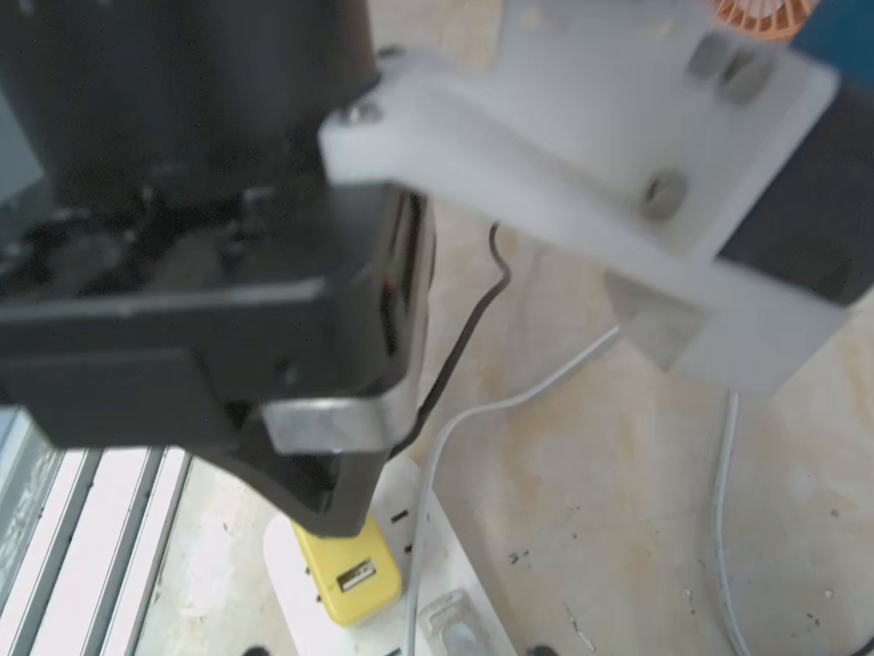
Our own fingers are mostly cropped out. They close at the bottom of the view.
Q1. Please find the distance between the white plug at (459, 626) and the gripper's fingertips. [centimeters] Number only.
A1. 14.2

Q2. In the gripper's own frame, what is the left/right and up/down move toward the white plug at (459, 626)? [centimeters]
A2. right: 2.3, down: 10.9

